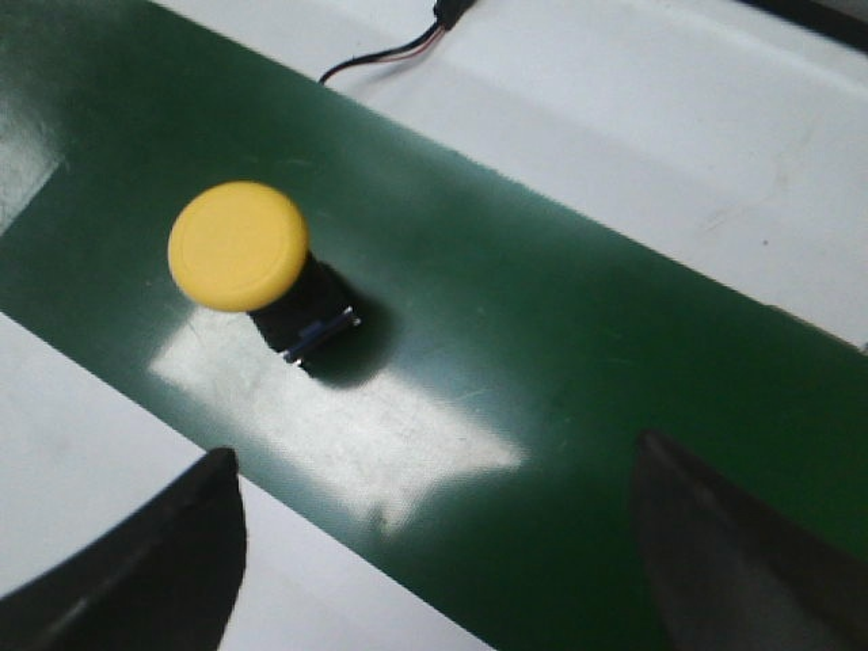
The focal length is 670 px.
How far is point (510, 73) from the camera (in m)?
0.348
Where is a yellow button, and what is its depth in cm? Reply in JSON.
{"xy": [239, 238], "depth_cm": 17.4}
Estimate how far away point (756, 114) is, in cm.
33.0
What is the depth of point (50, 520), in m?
0.306
